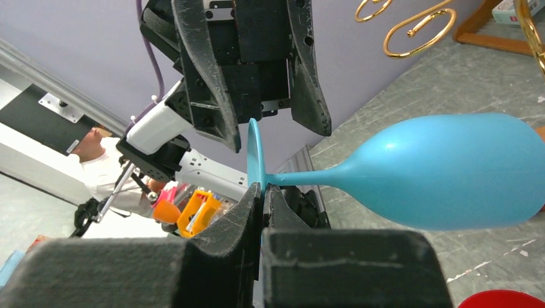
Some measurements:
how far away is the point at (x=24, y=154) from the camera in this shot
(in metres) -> 2.686
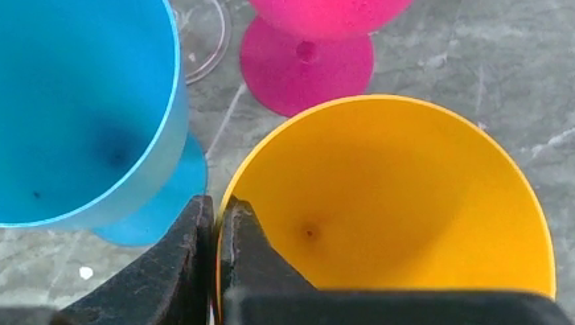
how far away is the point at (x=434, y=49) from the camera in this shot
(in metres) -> 0.330
